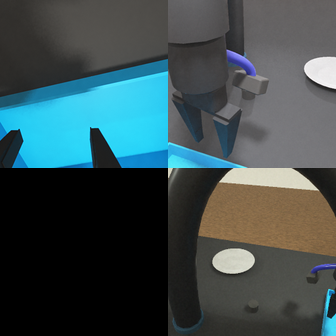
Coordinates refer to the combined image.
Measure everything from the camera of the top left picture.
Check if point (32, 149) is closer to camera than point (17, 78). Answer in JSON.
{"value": false}
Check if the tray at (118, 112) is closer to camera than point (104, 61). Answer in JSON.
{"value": false}
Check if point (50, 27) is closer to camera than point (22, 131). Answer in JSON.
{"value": true}
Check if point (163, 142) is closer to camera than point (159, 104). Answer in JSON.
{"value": false}
